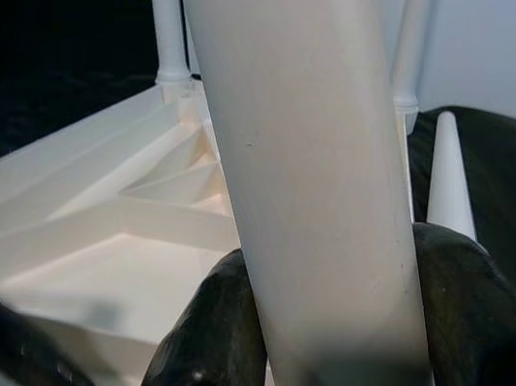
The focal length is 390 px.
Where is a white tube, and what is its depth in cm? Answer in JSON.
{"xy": [292, 59], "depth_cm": 6.4}
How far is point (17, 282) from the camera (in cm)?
23.8
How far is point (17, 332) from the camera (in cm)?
16.0
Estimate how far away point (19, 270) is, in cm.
24.9
